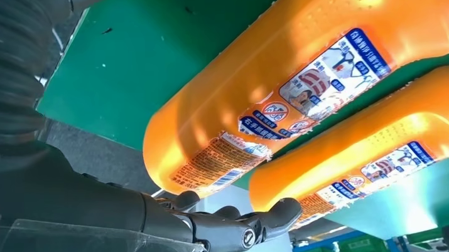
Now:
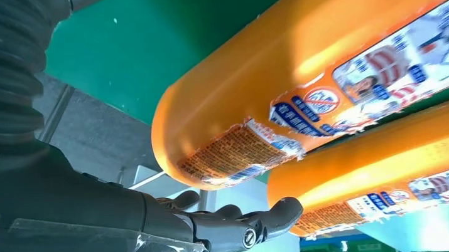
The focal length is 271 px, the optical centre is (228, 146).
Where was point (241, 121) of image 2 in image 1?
[217, 135]
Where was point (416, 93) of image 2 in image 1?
[342, 98]
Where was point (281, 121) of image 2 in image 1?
[248, 131]
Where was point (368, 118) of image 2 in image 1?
[313, 120]
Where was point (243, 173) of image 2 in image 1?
[225, 178]
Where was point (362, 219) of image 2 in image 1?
[333, 207]
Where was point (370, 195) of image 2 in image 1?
[334, 184]
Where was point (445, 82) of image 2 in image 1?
[359, 88]
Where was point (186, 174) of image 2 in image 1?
[178, 185]
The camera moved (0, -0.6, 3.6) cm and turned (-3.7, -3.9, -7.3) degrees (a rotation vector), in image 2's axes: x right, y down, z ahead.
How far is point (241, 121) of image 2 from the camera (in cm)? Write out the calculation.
Same point in image 1: (217, 135)
Lens distortion: small
Without the rotation = (217, 135) rotated by (3.7, 3.9, 7.3) degrees = (238, 117)
Shift in y = 117 - 121 = -4 px, too small to triangulate
Estimated depth ≈ 13.5 cm
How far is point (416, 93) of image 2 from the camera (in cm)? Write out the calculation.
Same point in image 1: (342, 98)
Lens distortion: small
Without the rotation = (342, 98) rotated by (3.7, 3.9, 7.3) degrees = (373, 95)
Shift in x = 373 - 416 = -43 px
Pixels from centre = 373 - 228 = 145 px
Depth = (focal length · move right - pixels from centre · move ahead) / shift = (271 · 0 - 145 · 3.6) / (-43) = (0 - 522) / (-43) = -522 / (-43) = 12.1 cm
